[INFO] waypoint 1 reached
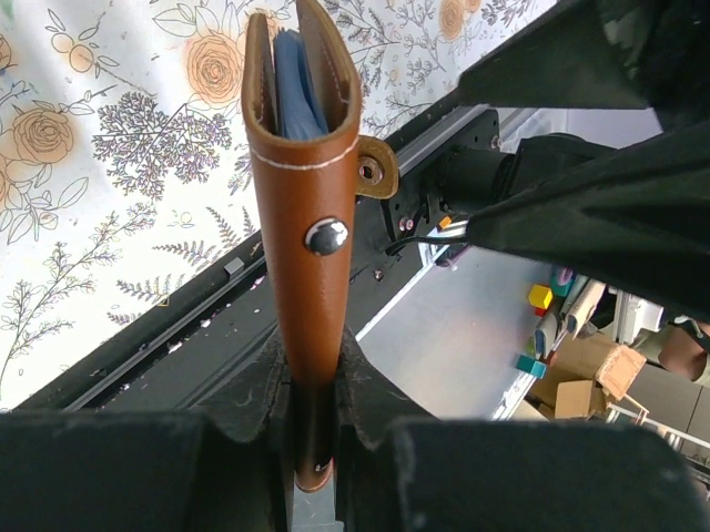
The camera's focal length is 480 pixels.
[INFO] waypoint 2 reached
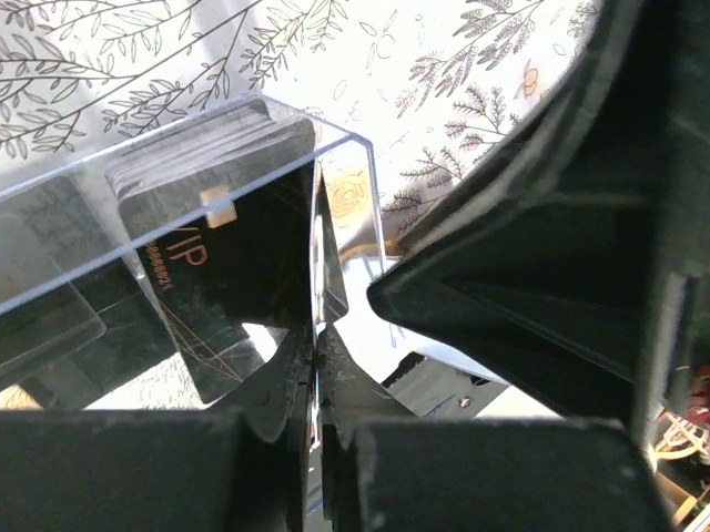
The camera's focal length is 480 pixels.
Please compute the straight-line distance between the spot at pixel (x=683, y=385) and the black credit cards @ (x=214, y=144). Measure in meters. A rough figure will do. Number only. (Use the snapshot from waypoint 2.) 0.13
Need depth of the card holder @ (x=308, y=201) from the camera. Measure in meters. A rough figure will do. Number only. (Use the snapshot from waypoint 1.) 0.07
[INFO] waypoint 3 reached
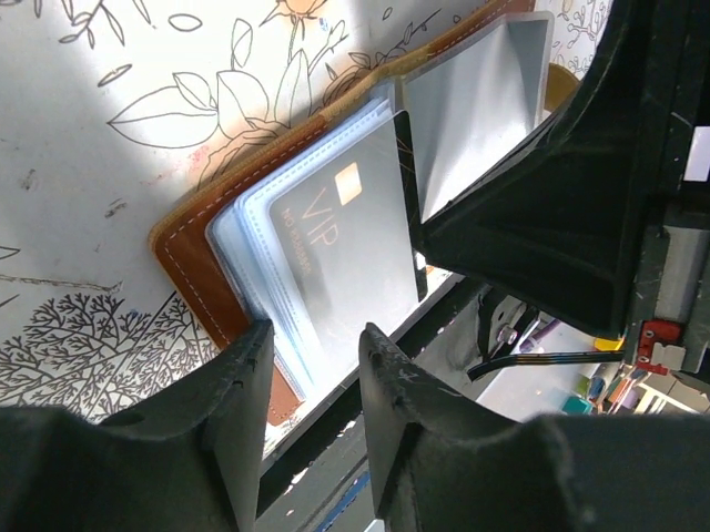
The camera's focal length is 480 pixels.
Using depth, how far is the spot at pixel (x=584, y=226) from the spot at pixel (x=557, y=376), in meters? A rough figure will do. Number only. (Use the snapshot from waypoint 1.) 3.36
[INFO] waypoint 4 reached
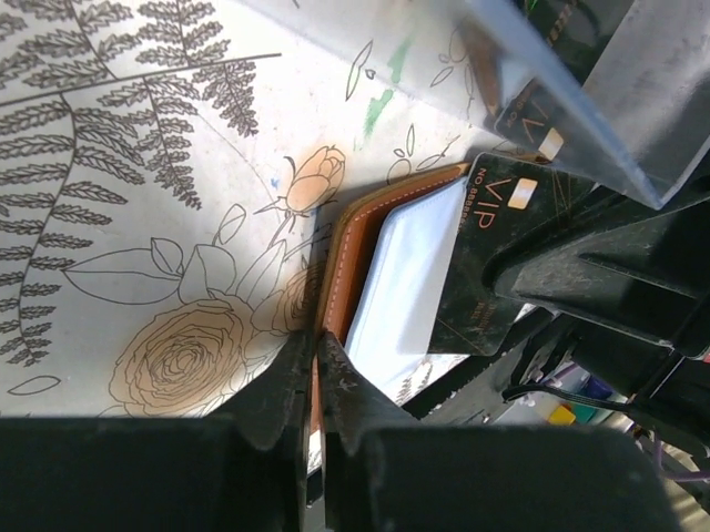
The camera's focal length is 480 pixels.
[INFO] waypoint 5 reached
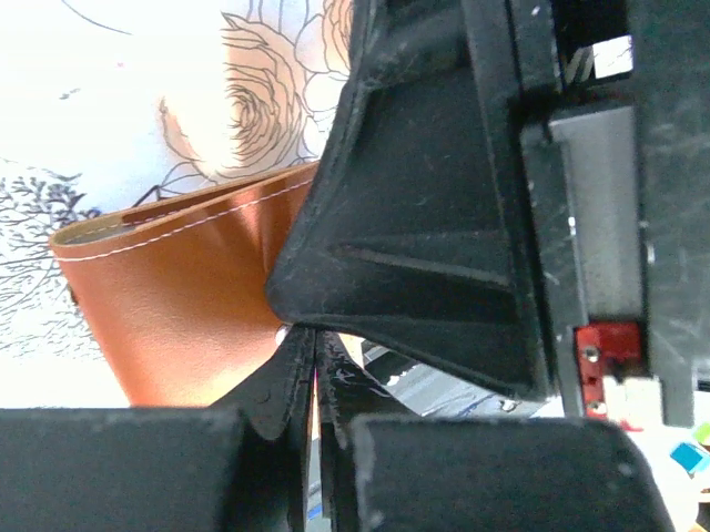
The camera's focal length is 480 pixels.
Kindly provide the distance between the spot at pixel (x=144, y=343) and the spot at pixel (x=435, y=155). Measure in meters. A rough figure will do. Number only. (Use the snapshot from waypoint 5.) 0.09
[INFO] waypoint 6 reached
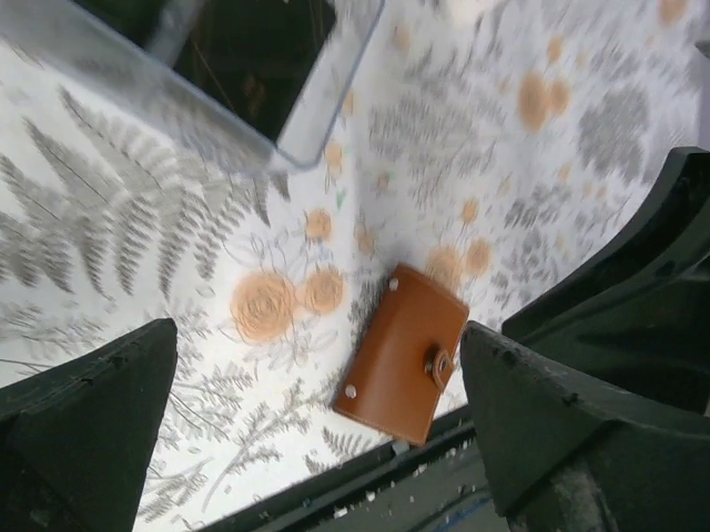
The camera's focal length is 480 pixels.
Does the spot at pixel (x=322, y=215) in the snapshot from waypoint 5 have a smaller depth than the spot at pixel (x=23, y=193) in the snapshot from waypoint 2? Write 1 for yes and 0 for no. 1
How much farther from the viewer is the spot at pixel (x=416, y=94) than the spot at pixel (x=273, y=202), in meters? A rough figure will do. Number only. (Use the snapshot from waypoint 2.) 0.08
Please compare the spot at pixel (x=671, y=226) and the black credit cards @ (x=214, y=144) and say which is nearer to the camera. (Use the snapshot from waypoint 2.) spot at pixel (x=671, y=226)
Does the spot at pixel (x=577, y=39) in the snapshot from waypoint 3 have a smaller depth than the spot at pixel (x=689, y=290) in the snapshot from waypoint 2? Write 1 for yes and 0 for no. 0
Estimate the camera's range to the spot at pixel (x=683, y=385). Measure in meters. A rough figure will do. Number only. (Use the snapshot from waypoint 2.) 0.09
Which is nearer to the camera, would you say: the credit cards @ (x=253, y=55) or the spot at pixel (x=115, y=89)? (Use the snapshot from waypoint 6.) spot at pixel (x=115, y=89)
